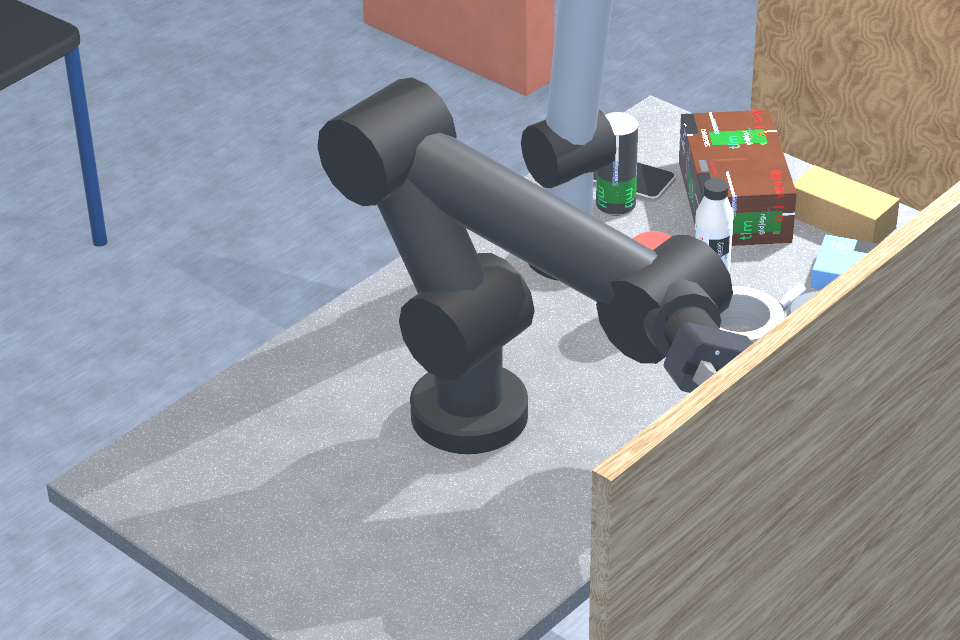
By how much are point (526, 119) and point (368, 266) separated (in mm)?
594

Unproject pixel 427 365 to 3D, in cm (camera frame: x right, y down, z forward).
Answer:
(-6.0, 5.2, 246.2)

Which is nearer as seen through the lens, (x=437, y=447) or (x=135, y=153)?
(x=437, y=447)

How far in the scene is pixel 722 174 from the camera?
2.81 m

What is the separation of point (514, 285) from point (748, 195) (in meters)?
0.47

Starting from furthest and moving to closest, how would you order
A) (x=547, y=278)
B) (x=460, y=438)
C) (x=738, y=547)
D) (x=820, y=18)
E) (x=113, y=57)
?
(x=113, y=57) > (x=820, y=18) > (x=547, y=278) > (x=460, y=438) > (x=738, y=547)

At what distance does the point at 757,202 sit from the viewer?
278.4cm

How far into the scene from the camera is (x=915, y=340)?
6.831 feet

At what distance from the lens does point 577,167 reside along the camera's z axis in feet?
8.77

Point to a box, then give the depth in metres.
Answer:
(744,169), 2.824 metres

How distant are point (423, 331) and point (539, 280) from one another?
14.51 inches

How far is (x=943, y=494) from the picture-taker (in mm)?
2308

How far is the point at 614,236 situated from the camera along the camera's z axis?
240.0 cm

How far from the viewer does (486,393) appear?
8.168ft

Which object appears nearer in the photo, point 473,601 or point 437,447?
point 473,601

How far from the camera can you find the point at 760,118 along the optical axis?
2.92 metres

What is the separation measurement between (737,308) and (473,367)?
40.5 cm

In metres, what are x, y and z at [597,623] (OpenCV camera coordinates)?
(0.099, 0.257, 1.836)
